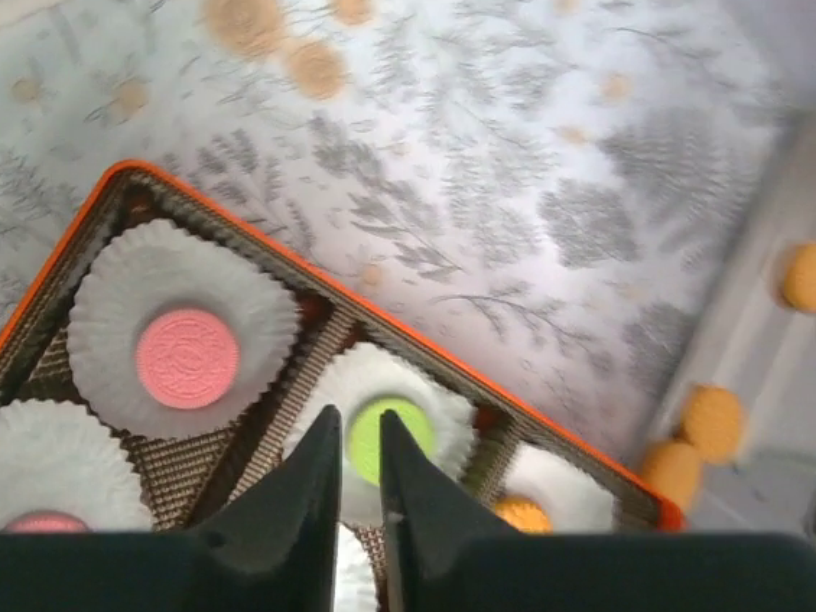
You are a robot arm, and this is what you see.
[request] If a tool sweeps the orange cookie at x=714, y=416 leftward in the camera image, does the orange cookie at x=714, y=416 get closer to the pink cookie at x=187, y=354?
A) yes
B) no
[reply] A
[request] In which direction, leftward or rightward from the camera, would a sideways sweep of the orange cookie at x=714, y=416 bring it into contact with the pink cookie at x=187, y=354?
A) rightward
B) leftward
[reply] B
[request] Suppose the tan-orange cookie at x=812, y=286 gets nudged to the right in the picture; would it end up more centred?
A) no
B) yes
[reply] A
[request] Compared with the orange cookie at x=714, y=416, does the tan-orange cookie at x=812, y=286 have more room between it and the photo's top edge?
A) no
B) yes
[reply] A
